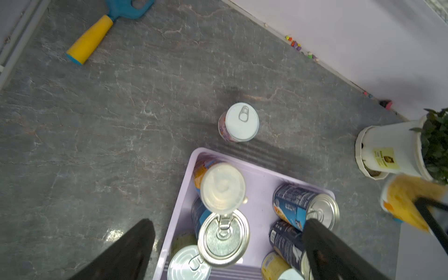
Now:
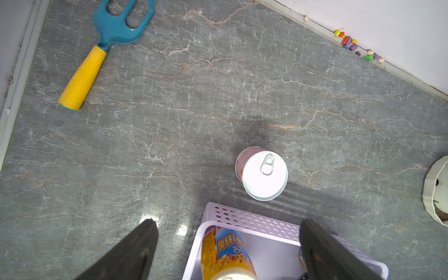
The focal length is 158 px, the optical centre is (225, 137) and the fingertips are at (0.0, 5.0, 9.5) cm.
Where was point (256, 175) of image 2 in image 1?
[235, 121]
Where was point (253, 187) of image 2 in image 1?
[233, 130]
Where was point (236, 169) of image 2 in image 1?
[219, 126]
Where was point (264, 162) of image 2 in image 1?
[241, 111]
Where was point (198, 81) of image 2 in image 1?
[188, 55]
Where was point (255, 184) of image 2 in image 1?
[235, 128]
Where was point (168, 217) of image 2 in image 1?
[159, 167]
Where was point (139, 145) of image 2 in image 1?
[136, 101]
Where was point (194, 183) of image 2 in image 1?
[183, 137]
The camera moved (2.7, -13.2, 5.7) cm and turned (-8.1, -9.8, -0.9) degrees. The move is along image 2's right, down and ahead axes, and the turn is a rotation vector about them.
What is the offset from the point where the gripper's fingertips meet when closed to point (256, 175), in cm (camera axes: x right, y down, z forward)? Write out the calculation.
Match in image 1: (235, 121)
Lens distortion: small
Without the rotation = (235, 121) rotated by (8.1, 9.8, 0.9) degrees = (264, 98)
Shift in y = 98 - 175 = -77 px
Pixels from centre = 98 - 137 = -39 px
Depth = (focal length * move down - pixels from centre * move ahead) / shift = (158 * (-13.2) - (-39) * 5.7) / (-77) = (-2085.6 - (-222.3)) / (-77) = -1863.3 / (-77) = 24.2 cm
Right of the camera: about 4.7 cm
Down from the camera: about 5.4 cm
Offset = (right, down, depth) - fingertips = (4.7, 5.4, 24.2) - (0.0, 5.0, 9.5) = (4.7, 0.4, 14.7) cm
Between the fingers? no
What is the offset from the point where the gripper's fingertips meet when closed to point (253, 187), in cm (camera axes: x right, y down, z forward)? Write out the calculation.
Match in image 1: (233, 130)
Lens distortion: small
Without the rotation = (233, 130) rotated by (8.1, 9.8, 0.9) degrees = (261, 107)
Shift in y = 107 - 187 = -80 px
Pixels from centre = 107 - 137 = -30 px
Depth = (focal length * move down - pixels from centre * move ahead) / shift = (158 * (-13.2) - (-30) * 5.7) / (-80) = (-2085.6 - (-171)) / (-80) = -1914.6 / (-80) = 23.9 cm
Right of the camera: about 4.2 cm
Down from the camera: about 7.0 cm
Offset = (right, down, depth) - fingertips = (4.2, 7.0, 23.9) - (0.0, 5.0, 9.5) = (4.2, 2.0, 14.4) cm
Between the fingers? no
